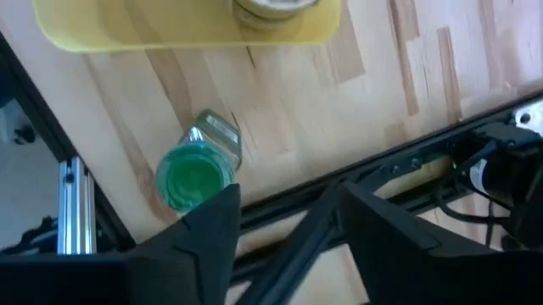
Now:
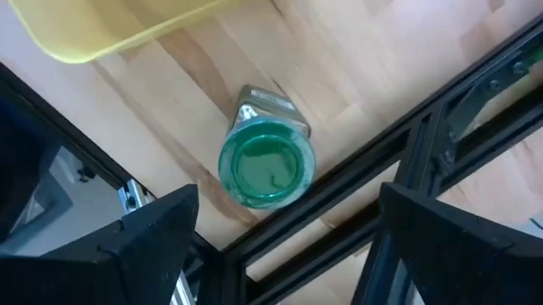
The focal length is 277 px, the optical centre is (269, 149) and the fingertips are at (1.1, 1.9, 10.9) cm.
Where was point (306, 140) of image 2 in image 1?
[231, 170]
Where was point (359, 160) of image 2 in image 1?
[284, 198]
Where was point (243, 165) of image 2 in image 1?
[178, 174]
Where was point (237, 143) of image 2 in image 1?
[178, 156]
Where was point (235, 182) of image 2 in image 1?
[167, 186]
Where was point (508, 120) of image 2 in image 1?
[404, 200]
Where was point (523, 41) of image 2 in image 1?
[424, 144]
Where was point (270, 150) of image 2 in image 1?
[202, 169]
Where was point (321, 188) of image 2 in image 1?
[245, 214]
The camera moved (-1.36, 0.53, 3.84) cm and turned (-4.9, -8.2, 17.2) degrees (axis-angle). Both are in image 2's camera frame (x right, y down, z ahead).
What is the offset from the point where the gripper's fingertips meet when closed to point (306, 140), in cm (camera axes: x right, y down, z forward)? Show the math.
Same point in image 1: (231, 170)
Lens distortion: small
With the camera's turn undone = (231, 170) rotated by (4.9, 8.2, -17.2) degrees = (275, 151)
Parallax in x = 275 - 306 = -31 px
Pixels from centre = 275 - 269 = 6 px
Depth = (focal length · move right - pixels from centre · move ahead) / parallax = (277 · (-1.36) - 6 · 3.84) / (-31) = (-376.72 - 23.04) / (-31) = -399.76 / (-31) = 12.9 cm
Right of the camera = (x - centre x) · depth / focal length = (306 - 269) · 12.9 / 277 = 1.7 cm
Down from the camera = (y - centre y) · depth / focal length = (140 - 149) · 12.9 / 277 = -0.4 cm
Offset = (right, down, depth) - fingertips = (1.7, -0.4, 12.9) - (1.1, 1.9, 10.9) = (0.6, -2.3, 2.0) cm
Between the fingers? no
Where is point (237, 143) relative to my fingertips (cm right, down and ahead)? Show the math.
Same point in image 1: (178, 156)
Lens distortion: small
With the camera's turn undone = (178, 156) rotated by (4.9, 8.2, -17.2) degrees = (222, 153)
Parallax in x = 222 - 237 = -15 px
Pixels from centre = 222 - 269 = -47 px
Depth = (focal length · move right - pixels from centre · move ahead) / parallax = (277 · (-1.36) - (-47) · 3.84) / (-15) = (-376.72 - (-180.48)) / (-15) = -196.24 / (-15) = 13.1 cm
Right of the camera = (x - centre x) · depth / focal length = (237 - 269) · 13.1 / 277 = -1.5 cm
Down from the camera = (y - centre y) · depth / focal length = (143 - 149) · 13.1 / 277 = -0.3 cm
Offset = (right, down, depth) - fingertips = (-1.5, -0.3, 13.1) - (1.1, 1.9, 10.9) = (-2.6, -2.2, 2.2) cm
Between the fingers? no
